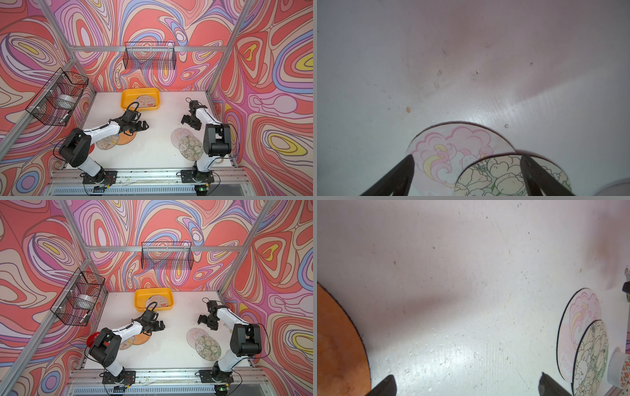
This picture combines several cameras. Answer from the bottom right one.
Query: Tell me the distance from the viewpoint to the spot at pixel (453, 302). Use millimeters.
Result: It's 144mm away.
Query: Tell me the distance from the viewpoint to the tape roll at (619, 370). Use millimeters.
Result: It's 397mm away.
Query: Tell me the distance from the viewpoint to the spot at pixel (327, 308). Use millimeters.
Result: It's 90mm away.
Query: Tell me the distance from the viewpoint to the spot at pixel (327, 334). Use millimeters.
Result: It's 90mm away.
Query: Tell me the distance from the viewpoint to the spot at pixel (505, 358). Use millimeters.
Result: It's 191mm away.
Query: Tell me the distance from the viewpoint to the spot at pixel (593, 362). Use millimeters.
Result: It's 343mm away.
